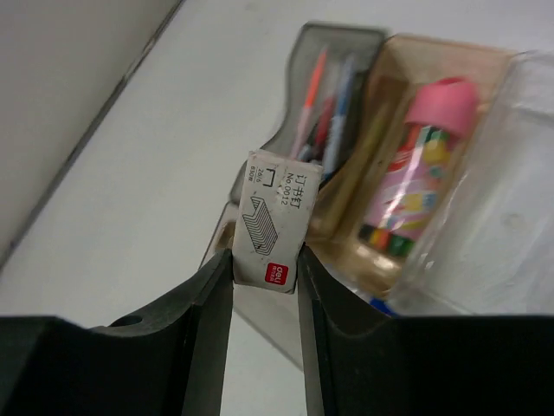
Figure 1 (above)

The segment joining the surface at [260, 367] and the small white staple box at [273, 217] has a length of 9.8 in.
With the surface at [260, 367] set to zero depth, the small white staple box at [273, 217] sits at -7.8 in.
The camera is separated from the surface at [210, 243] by 14.9 in.
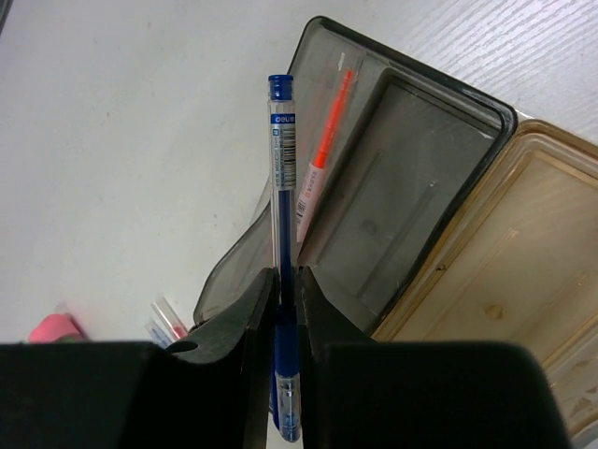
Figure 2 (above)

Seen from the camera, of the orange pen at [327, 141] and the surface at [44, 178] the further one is the surface at [44, 178].
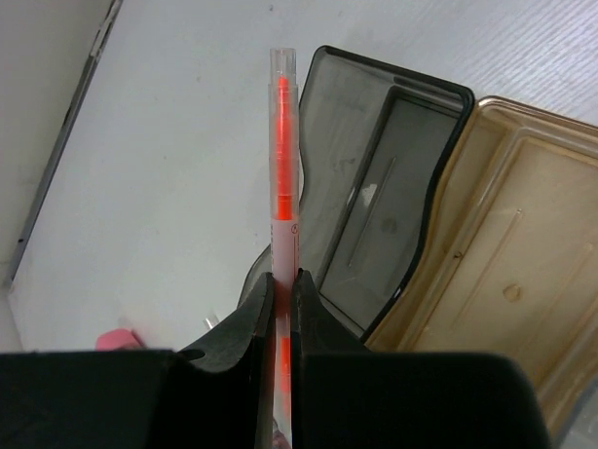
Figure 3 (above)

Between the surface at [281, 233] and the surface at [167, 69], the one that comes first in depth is the surface at [281, 233].
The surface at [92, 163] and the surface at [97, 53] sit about 5.1 in from each other.
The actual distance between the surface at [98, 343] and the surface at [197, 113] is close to 11.9 in.
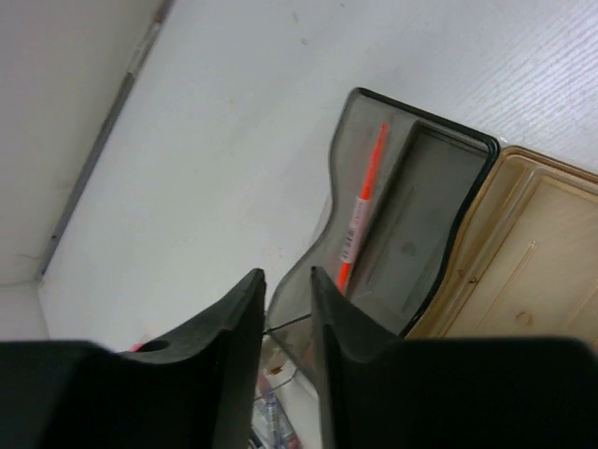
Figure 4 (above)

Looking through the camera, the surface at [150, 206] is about 17.7 in away.
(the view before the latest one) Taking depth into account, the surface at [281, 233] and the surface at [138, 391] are 3.8 in apart.
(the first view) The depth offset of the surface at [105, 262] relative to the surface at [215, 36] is 3.2 in.
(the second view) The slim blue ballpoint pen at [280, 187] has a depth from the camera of 4.8 in.
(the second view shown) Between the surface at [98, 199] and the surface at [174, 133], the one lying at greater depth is the surface at [98, 199].
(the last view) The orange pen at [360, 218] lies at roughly 9.0 in from the camera.
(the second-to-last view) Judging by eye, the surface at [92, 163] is 18.6 in from the camera.
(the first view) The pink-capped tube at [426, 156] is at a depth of 8.6 in.
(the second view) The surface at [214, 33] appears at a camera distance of 9.0 in.
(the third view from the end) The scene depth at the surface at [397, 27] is 6.8 in.
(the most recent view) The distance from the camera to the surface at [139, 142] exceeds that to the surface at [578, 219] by 11.0 in.
